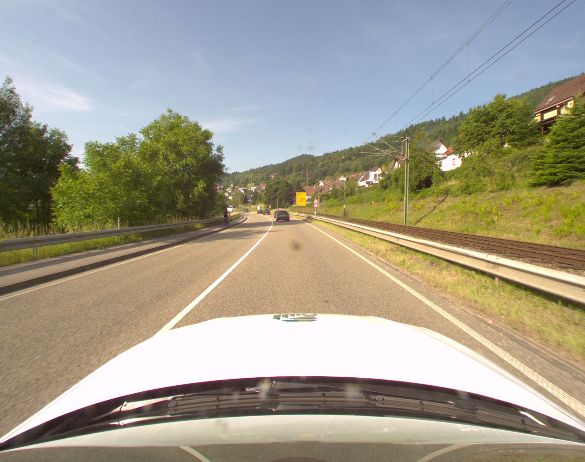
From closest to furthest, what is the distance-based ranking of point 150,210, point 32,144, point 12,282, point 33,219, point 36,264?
point 12,282
point 36,264
point 150,210
point 32,144
point 33,219

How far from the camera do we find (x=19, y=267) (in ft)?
22.3

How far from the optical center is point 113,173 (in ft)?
44.2

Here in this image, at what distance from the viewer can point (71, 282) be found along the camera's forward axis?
598 cm

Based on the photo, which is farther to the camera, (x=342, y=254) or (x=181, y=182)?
(x=181, y=182)

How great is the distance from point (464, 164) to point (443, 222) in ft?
39.2

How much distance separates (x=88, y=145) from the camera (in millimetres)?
12806

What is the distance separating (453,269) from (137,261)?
8.02 meters

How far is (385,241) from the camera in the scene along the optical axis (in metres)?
9.40

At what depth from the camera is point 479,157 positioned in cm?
2103

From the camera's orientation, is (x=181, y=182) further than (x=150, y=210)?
Yes

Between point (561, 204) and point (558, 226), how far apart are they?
1810 millimetres

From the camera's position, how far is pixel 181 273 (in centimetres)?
666

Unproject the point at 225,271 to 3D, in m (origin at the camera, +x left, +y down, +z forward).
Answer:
(1.62, 0.96, 6.63)

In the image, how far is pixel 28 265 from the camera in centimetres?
705

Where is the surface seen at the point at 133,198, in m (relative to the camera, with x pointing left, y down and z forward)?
(7.96, -1.64, 13.51)

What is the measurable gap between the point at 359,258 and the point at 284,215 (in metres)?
28.3

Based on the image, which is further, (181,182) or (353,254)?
(181,182)

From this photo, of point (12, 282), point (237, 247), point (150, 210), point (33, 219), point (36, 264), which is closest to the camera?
point (12, 282)

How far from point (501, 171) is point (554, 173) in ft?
14.6

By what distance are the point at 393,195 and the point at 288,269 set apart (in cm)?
4012

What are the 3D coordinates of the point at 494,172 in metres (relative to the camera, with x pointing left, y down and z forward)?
(-16.00, -4.60, 21.41)

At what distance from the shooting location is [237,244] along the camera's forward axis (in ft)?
39.6
